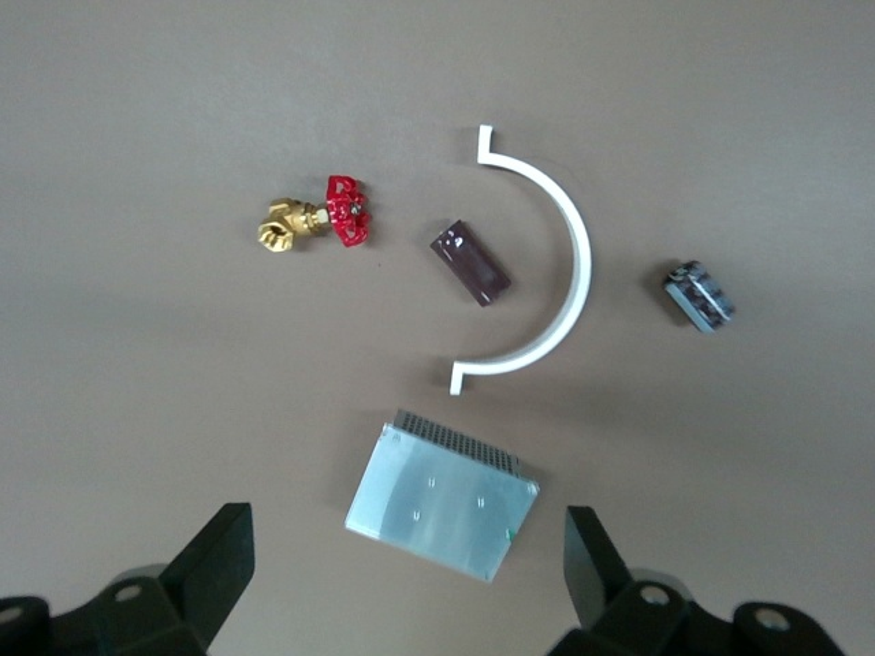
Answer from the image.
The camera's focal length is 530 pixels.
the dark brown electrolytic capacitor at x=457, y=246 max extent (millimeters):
60
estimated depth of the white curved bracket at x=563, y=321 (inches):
15.5
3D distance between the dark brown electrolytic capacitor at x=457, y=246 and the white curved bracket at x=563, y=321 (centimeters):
9.7
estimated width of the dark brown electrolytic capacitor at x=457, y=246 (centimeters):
2.8
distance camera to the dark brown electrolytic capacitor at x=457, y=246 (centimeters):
38.7
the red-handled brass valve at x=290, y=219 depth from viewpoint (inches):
14.9
